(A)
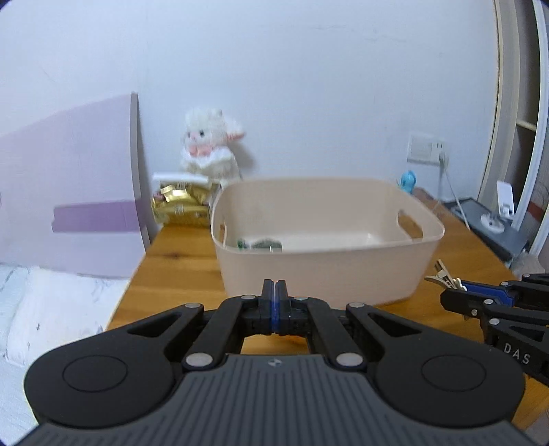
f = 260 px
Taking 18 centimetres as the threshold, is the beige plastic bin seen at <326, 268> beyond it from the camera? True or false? True.
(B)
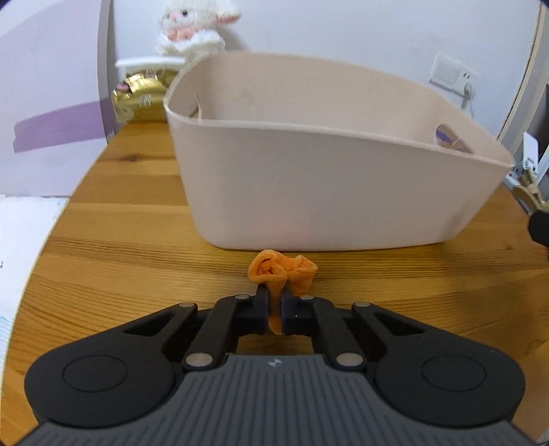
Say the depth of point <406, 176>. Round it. About 14 centimetres.
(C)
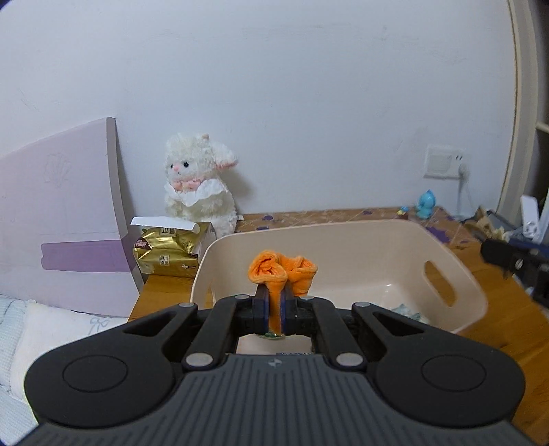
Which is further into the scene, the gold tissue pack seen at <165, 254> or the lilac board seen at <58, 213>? The lilac board.
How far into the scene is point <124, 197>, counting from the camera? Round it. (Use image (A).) About 61 centimetres.
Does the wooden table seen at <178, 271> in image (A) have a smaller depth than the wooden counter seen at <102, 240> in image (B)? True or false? False.
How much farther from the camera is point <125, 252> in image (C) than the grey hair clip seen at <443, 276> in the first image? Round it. 38 centimetres.
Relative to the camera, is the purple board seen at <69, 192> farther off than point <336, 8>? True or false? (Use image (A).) True.
